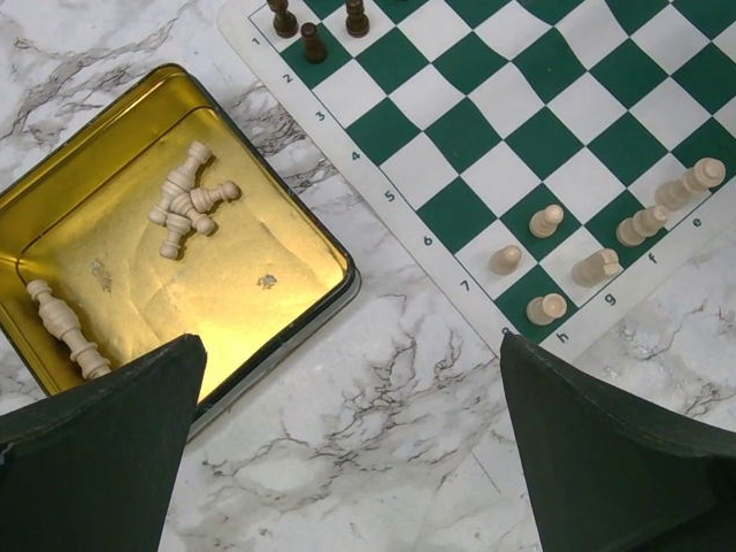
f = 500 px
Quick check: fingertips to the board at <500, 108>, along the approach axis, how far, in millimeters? Around 211 millimeters forward.
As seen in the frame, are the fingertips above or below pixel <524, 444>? In the frame, the fingertips are above pixel <524, 444>.
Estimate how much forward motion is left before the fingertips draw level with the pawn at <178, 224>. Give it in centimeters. Around 14.6 centimeters to go.
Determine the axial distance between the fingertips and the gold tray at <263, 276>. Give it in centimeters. Looks like 12.3 centimeters.
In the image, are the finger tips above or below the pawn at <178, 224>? In the image, the finger tips are below the pawn at <178, 224>.
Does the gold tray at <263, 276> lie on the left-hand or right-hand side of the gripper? Going by the photo, left.
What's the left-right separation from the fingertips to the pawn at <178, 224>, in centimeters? Should be 11.4 centimeters to the left.
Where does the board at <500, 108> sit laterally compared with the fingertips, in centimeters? Probably 9.1 centimeters to the right.
